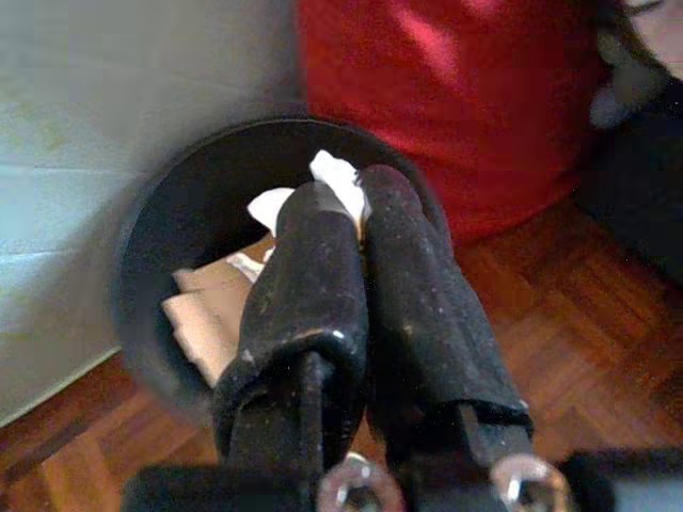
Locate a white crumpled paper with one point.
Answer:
(338, 181)

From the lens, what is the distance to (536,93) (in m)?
0.431

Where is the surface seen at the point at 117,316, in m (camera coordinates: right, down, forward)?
(-0.181, 0.053, 0.347)

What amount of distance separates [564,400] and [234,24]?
1.887 feet

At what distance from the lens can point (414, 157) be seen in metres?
0.435

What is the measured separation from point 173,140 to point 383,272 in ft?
1.330

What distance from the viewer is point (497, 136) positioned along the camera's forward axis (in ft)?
1.472

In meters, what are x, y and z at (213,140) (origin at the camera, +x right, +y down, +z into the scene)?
(-0.125, -0.109, 0.422)

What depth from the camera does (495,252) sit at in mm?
643

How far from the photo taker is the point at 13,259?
1.318ft

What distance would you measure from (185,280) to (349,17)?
0.965ft

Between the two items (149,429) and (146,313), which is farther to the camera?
(149,429)

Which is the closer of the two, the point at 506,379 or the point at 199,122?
the point at 506,379

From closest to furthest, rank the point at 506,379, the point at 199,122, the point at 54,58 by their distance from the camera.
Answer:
the point at 506,379, the point at 54,58, the point at 199,122

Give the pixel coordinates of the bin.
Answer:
[213,213]

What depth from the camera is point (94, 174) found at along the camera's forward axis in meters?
0.390

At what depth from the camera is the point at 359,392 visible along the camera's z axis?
0.200ft

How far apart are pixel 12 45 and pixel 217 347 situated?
0.294 metres

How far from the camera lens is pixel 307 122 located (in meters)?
0.424
